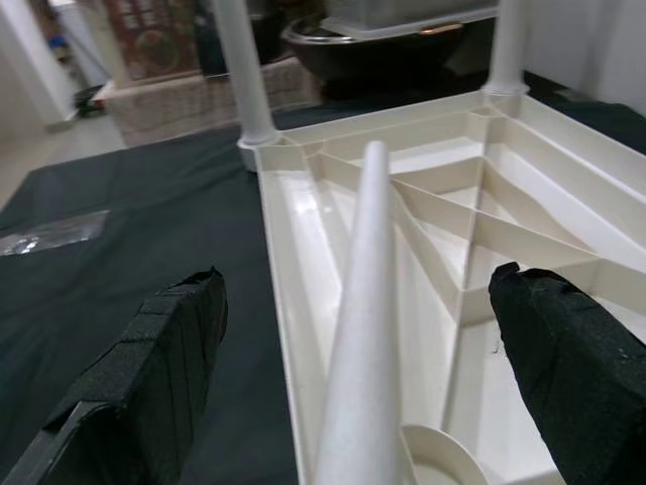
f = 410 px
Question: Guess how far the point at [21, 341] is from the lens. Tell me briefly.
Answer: Around 32.6 cm.

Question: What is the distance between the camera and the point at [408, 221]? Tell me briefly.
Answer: 32.6 cm.

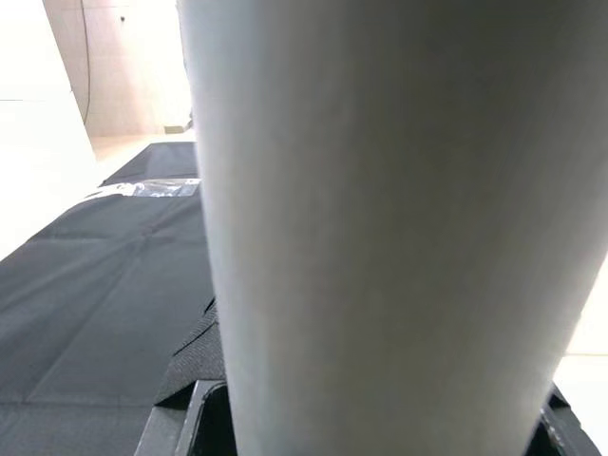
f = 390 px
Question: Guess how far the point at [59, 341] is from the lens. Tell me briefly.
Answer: Around 28.1 cm.

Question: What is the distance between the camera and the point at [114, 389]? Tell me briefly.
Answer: 24.6 cm.

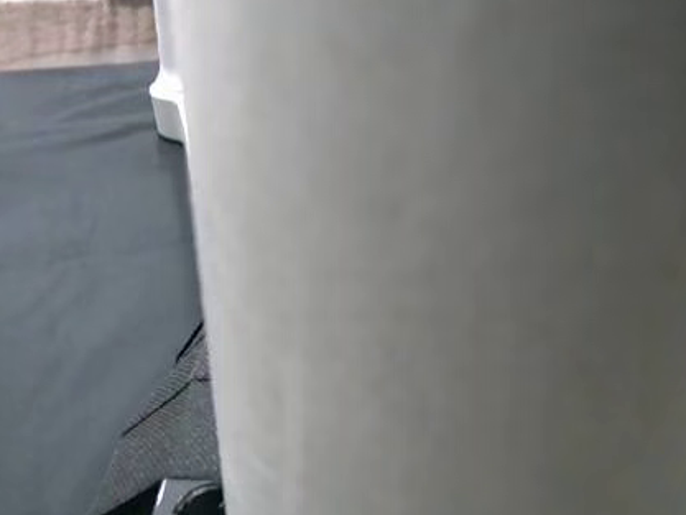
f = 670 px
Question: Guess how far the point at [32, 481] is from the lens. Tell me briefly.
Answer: Around 25.6 cm.

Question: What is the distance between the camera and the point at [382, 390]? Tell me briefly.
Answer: 5.3 cm.

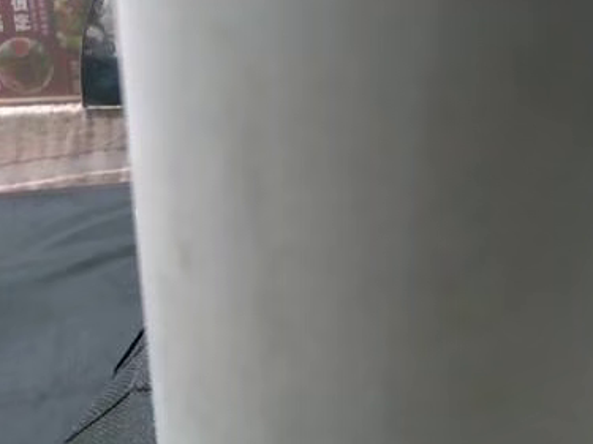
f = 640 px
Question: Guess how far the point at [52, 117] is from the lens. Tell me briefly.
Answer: Around 101.5 cm.

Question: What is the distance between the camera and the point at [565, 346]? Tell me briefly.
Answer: 4.7 cm.

